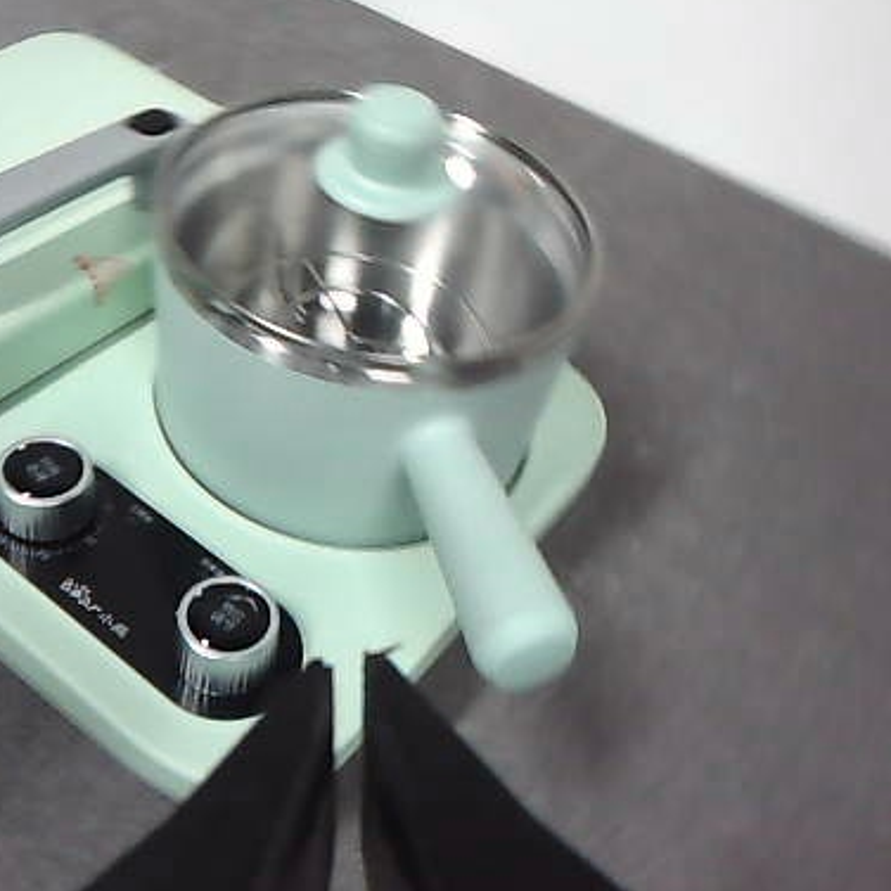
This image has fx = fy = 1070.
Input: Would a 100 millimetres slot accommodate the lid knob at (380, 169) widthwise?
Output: Yes
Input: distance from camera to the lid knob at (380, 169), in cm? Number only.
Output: 34.3
